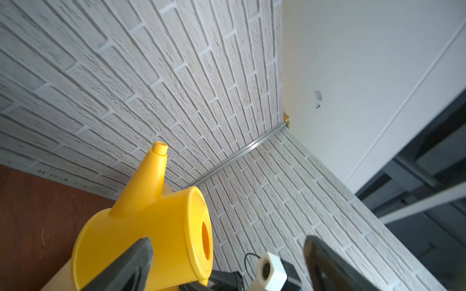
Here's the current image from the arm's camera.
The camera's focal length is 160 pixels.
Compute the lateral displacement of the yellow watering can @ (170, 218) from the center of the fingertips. 2.1 inches to the left
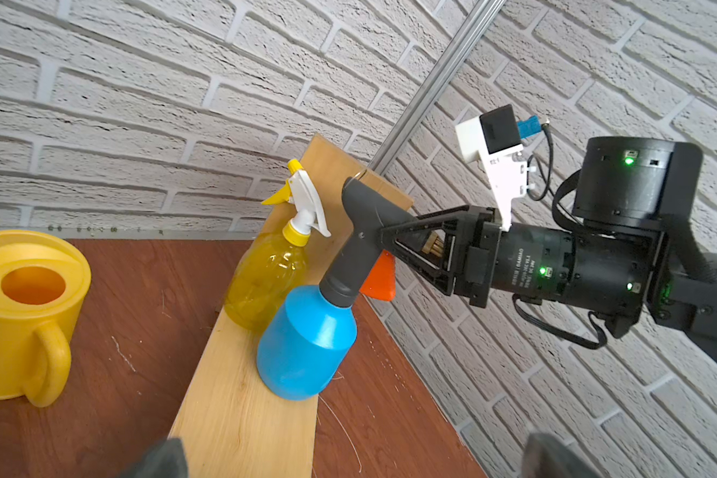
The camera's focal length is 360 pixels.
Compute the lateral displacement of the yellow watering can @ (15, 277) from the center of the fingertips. 11.6 inches to the left
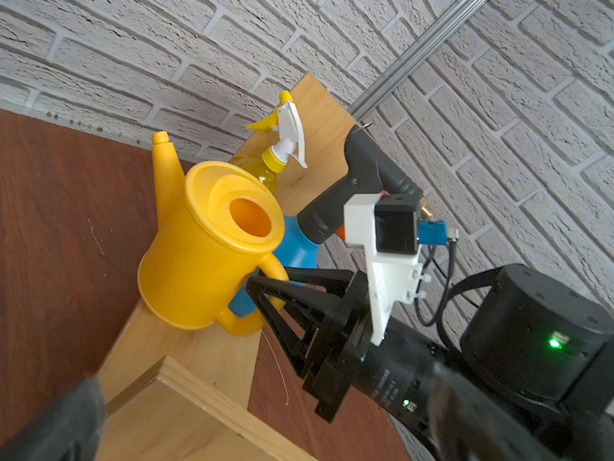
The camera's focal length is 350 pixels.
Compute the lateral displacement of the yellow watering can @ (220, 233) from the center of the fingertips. 1.5 inches to the left
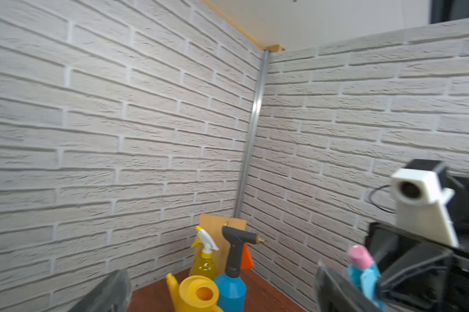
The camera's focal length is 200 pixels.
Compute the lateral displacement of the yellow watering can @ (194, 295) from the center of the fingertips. 2.7 inches to the left
